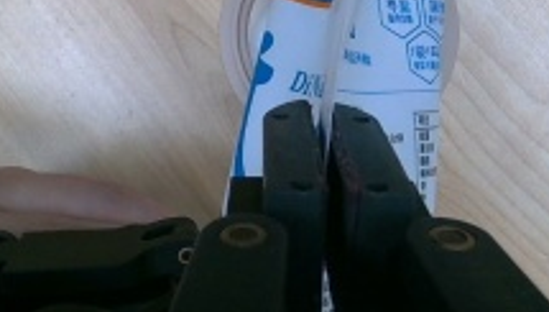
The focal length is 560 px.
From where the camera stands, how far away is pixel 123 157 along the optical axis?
28.4 centimetres

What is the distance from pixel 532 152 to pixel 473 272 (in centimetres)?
23.0

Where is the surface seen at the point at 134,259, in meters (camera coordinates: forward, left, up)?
(0.151, 0.038, -0.028)

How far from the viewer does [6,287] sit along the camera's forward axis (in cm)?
14.3

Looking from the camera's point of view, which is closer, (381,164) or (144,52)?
(381,164)

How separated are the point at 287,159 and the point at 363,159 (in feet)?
0.040

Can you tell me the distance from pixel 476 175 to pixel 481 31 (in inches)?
2.76

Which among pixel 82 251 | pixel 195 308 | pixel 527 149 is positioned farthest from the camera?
pixel 527 149

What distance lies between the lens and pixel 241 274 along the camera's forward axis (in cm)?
6.7

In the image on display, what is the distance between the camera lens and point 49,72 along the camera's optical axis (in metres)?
0.282

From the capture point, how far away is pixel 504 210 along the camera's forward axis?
0.276 metres

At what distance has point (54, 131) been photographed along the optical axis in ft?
0.933

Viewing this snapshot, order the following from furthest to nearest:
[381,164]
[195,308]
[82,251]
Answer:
[82,251] → [381,164] → [195,308]

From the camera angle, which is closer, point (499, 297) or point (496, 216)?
point (499, 297)

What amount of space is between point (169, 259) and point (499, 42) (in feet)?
0.647

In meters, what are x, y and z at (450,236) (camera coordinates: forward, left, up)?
(0.075, -0.023, -0.011)

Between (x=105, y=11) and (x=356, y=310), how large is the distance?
23.7cm

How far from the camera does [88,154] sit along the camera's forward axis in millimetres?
285

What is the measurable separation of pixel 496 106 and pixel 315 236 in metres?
0.219

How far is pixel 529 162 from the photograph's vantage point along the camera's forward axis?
27.3 cm

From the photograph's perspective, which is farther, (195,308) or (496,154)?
(496,154)

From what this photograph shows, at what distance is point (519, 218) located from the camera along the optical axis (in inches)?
10.87

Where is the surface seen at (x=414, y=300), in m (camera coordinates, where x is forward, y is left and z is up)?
(0.071, -0.018, -0.018)
